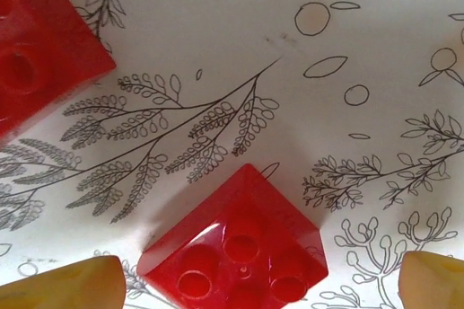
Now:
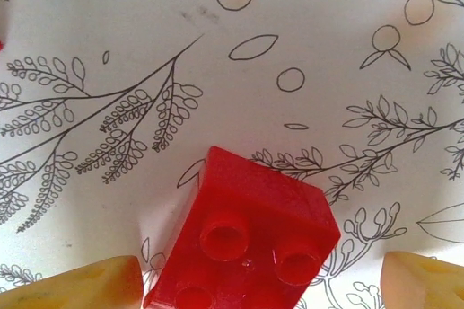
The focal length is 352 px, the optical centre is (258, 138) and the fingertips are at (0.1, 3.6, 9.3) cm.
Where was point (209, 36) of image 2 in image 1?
[288, 57]
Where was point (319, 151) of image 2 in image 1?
[378, 158]
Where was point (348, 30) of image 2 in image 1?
[410, 53]
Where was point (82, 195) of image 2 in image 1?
[168, 192]
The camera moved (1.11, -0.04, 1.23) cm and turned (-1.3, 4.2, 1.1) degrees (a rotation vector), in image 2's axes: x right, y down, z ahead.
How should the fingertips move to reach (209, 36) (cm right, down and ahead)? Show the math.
In image 1: (288, 57)
Lens distortion: small
With the camera's turn undone = (288, 57) rotated by (1.3, -4.2, -1.1) degrees = (261, 49)
Shift in x = 261 - 209 = 52 px
Pixels from centre = 261 - 258 = 3 px
Depth = (focal length · move right - pixels from centre · move ahead) / shift = (352 · 1.11 - 3 · 1.23) / 52 = (390.72 - 3.69) / 52 = 387.03 / 52 = 7.4 cm
Right of the camera = (x - centre x) · depth / focal length = (209 - 258) · 7.4 / 352 = -1.0 cm
Down from the camera = (y - centre y) · depth / focal length = (36 - 138) · 7.4 / 352 = -2.1 cm
Offset = (right, down, depth) - fingertips = (-1.0, -2.1, 7.4) - (0.1, 3.6, 9.3) = (-1.1, -5.7, -1.9) cm
Between the fingers? no
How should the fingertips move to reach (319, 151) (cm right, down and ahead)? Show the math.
In image 1: (378, 158)
Lens distortion: small
With the camera's turn undone = (378, 158) rotated by (1.3, -4.2, -1.1) degrees = (350, 148)
Shift in x = 350 - 319 = 31 px
Pixels from centre = 350 - 258 = 92 px
Depth = (focal length · move right - pixels from centre · move ahead) / shift = (352 · 1.11 - 92 · 1.23) / 31 = (390.72 - 113.16) / 31 = 277.56 / 31 = 9.0 cm
Right of the camera = (x - centre x) · depth / focal length = (319 - 258) · 9.0 / 352 = 1.6 cm
Down from the camera = (y - centre y) · depth / focal length = (151 - 138) · 9.0 / 352 = 0.3 cm
Offset = (right, down, depth) - fingertips = (1.6, 0.3, 9.0) - (0.1, 3.6, 9.3) = (1.5, -3.3, -0.3) cm
Between the fingers? no
